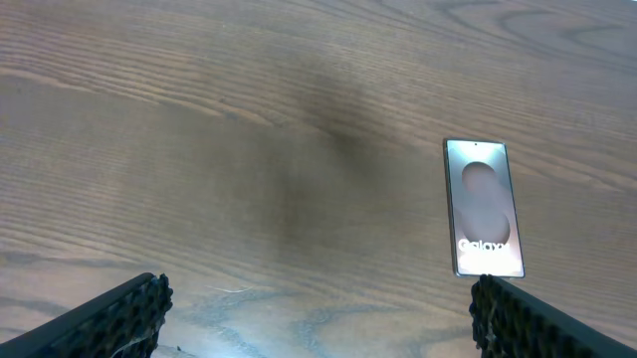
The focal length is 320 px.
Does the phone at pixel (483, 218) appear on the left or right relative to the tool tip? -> right
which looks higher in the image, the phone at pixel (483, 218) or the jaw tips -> the phone at pixel (483, 218)
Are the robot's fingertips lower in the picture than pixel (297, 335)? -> no
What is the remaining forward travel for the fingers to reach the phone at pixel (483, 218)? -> about 24.7 centimeters
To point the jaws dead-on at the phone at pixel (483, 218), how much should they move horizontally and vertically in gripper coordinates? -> 18.9 centimeters to the right, 13.3 centimeters down
